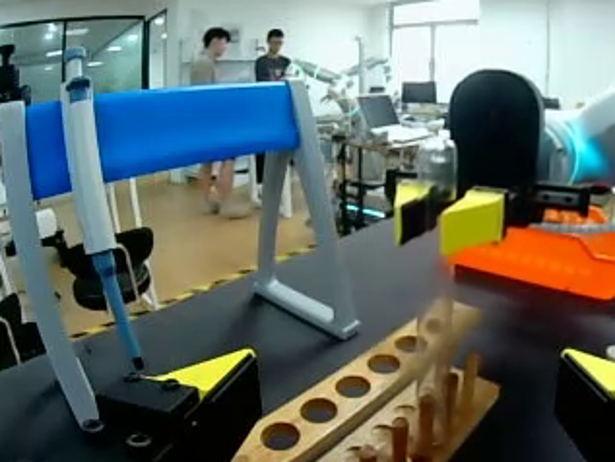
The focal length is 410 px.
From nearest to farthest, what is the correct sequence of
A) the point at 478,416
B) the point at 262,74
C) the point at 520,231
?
1. the point at 478,416
2. the point at 520,231
3. the point at 262,74

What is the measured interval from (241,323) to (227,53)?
4.930 meters

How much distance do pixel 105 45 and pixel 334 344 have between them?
5.954 meters

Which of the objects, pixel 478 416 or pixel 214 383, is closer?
pixel 214 383

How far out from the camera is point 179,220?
3545 mm

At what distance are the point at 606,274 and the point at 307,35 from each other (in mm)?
5740

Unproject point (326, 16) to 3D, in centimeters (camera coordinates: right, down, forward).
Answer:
(15.7, -315.3, 553.6)

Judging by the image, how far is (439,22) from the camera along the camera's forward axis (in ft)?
17.355

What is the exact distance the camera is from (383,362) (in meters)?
0.275

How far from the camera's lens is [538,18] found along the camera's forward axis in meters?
4.226

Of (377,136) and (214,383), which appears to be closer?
(214,383)

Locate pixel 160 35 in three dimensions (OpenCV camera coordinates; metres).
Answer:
(-2.165, -2.569, 4.979)

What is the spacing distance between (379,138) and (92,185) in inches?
78.30

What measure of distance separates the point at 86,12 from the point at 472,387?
604.6 centimetres

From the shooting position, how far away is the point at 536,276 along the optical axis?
0.501 m

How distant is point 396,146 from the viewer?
2.060 metres

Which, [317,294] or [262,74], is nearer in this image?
[317,294]

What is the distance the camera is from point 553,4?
13.186 ft

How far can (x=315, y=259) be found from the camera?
0.650 meters

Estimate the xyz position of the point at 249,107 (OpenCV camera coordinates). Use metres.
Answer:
(-0.058, -0.113, 0.373)

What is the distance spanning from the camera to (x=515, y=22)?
448.3 centimetres

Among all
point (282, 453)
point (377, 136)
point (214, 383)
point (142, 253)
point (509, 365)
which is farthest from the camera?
point (377, 136)

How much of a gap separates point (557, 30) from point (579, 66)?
0.563m
